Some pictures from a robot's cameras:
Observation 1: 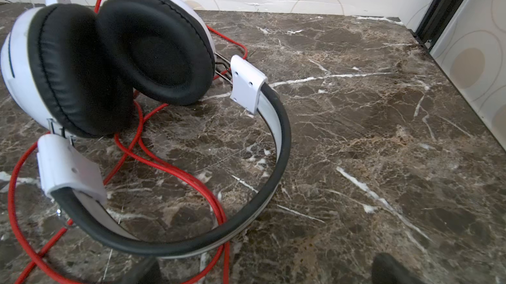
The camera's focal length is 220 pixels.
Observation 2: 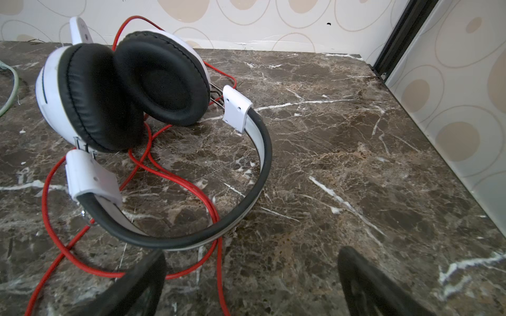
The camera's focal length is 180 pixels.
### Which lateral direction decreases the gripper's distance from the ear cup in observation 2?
Left.

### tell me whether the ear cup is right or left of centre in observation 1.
Left.

